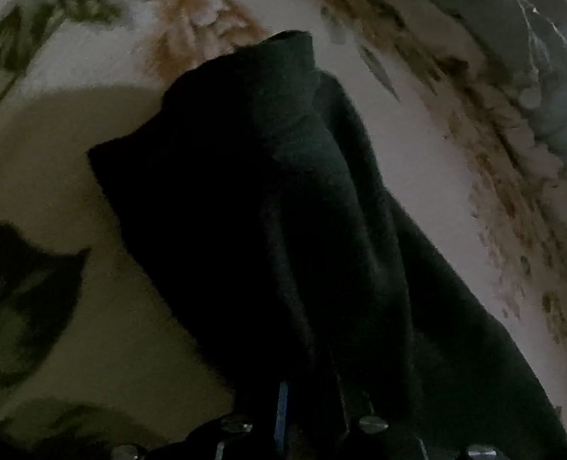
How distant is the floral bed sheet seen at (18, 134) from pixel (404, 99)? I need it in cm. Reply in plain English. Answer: distance from pixel (404, 99) to the floral bed sheet seen at (18, 134) is roughly 36.9cm
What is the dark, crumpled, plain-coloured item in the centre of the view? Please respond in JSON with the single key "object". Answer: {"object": "piece of dark fabric or clothing"}
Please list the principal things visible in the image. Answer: Dark cloth, patterned fabric, gripper parts
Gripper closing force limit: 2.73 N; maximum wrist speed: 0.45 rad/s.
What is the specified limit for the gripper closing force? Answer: The gripper closing force limit is 2.73 N.
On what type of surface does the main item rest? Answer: A pale fabric with a leafy print
